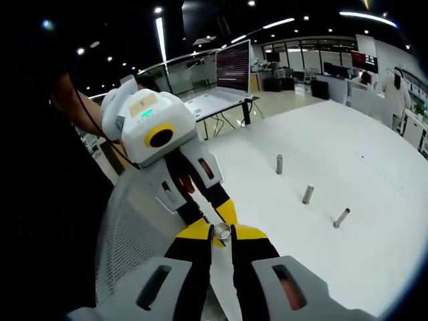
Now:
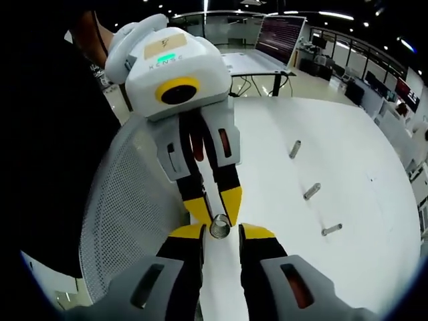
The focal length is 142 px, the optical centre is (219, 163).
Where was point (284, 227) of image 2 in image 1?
[294, 235]
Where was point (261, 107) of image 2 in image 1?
[238, 138]
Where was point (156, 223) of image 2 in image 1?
hidden
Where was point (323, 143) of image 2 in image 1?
[304, 148]
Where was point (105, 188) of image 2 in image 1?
[112, 243]
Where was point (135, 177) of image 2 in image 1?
[138, 230]
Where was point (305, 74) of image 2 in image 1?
[270, 93]
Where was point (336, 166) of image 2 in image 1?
[323, 162]
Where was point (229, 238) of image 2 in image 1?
hidden
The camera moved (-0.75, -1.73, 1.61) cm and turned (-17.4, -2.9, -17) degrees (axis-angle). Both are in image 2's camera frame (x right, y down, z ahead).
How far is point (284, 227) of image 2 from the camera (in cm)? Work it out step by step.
Match in image 1: (294, 235)
Lens distortion: too large to triangulate
Depth ≈ 23.9 cm
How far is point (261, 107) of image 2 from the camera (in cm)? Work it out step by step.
Match in image 1: (238, 138)
Lens distortion: too large to triangulate
Depth ≈ 48.9 cm
